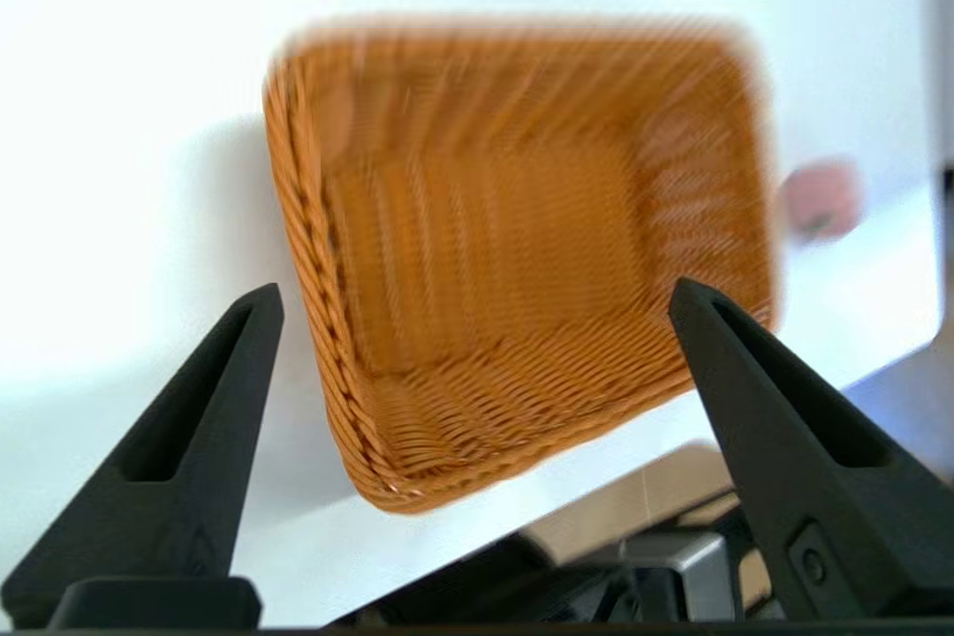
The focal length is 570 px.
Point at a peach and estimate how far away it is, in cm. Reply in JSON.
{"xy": [820, 198], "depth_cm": 48.8}
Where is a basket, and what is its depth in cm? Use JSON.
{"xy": [310, 265], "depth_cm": 21.2}
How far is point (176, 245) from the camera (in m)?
0.271
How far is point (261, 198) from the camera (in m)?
0.289
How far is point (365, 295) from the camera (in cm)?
30.8
